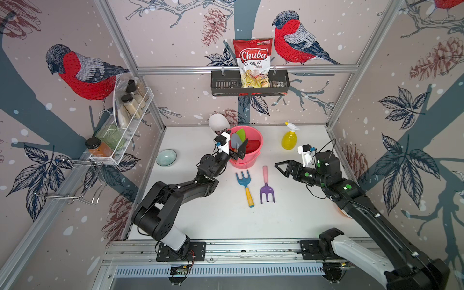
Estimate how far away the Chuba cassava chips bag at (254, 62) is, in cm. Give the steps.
Opposite edges: (237, 62), (271, 62)
Real size ~ 16.1 cm
Apparent size = 271 - 237 = 34 px
Focal length ~ 180 px
Depth = focal length * real size / apparent size = 180 * 16.1 / 34 = 85.2 cm
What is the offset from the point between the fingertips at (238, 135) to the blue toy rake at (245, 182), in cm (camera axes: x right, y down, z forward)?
3.8, 24.6, 15.8
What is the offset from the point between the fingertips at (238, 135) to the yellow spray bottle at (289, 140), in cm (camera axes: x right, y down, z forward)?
32.2, 2.4, 33.5
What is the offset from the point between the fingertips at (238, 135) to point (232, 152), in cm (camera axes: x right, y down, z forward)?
-2.7, 7.4, -6.1
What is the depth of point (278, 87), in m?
0.91
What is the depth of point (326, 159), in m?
0.56
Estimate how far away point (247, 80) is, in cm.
88.7
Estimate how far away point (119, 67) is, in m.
0.85
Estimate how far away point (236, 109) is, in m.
1.20
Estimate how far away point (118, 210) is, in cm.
83.1
